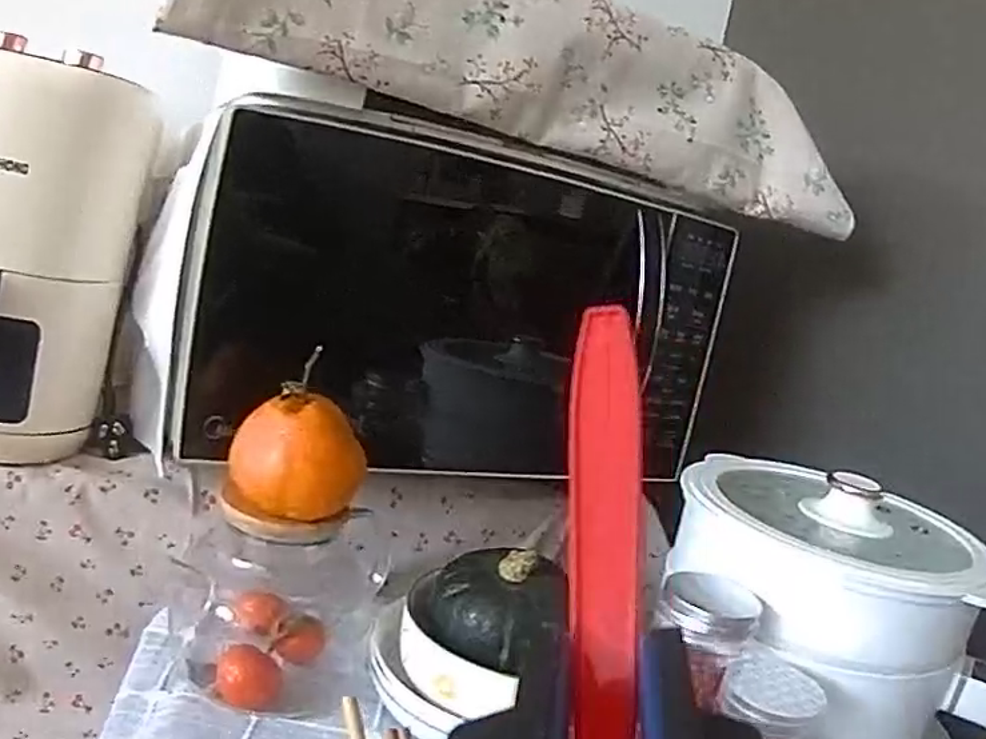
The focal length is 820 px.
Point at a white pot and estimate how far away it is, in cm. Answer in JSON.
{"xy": [855, 574], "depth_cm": 44.9}
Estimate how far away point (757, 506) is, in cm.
53.2
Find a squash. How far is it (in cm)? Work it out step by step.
Position in the image: (300, 466)
Endpoints: (267, 400), (320, 521)
Size in pixels = sqrt((320 - 267)^2 + (521 - 400)^2) = 132 px
True size: about 7.5 cm
Distance from the camera = focal length * true size / size in pixels = 820 * 7.5 / 132 = 46.6 cm
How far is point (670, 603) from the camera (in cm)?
44.4
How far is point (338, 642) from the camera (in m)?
0.529
